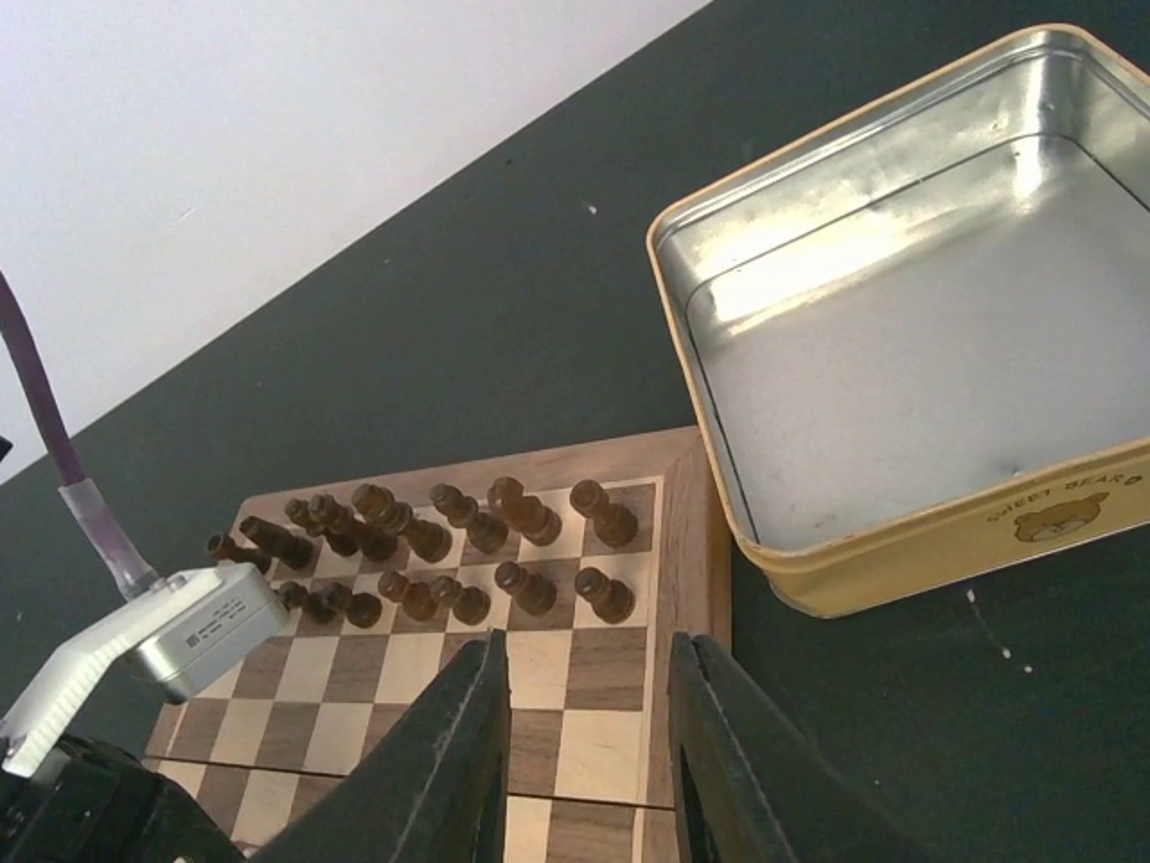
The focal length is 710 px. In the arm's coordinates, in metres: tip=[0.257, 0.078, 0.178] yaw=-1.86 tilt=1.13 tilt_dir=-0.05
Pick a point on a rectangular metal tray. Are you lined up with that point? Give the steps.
Rectangular metal tray: pixel (908, 297)
Where the gripper would land if lowered vertically: (829, 821)
Error right in the picture ≈ 0.073 m
Error up in the picture ≈ 0.199 m
Picture right, in the arm's axes = (cos(yaw), sin(yaw)) = (cos(-1.86), sin(-1.86)) = (-0.285, -0.958)
Picture up, in the arm's axes = (-sin(yaw), cos(yaw)) = (0.958, -0.285)
Move = error right * picture right + error up * picture up = 0.073 * (-0.285, -0.958) + 0.199 * (0.958, -0.285) = (0.170, -0.127) m
New position = tip + move = (0.257, 0.078) + (0.170, -0.127) = (0.427, -0.049) m
Distance to move = sqrt(0.170^2 + (-0.127)^2) = 0.212 m
Lined up (within 0.02 m)? 0.212 >= 0.02, so no
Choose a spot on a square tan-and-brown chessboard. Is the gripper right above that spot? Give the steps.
Square tan-and-brown chessboard: pixel (265, 741)
Where the gripper would land if lowered vertically: (829, 821)
Error right in the picture ≈ -0.234 m
Error up in the picture ≈ 0.039 m
Picture right, in the arm's axes = (cos(yaw), sin(yaw)) = (cos(-1.86), sin(-1.86)) = (-0.285, -0.958)
Picture up, in the arm's axes = (-sin(yaw), cos(yaw)) = (0.958, -0.285)
Move = error right * picture right + error up * picture up = -0.234 * (-0.285, -0.958) + 0.039 * (0.958, -0.285) = (0.104, 0.213) m
New position = tip + move = (0.257, 0.078) + (0.104, 0.213) = (0.361, 0.291) m
Distance to move = sqrt(0.104^2 + 0.213^2) = 0.237 m
Lined up (within 0.02 m)? 0.237 >= 0.02, so no
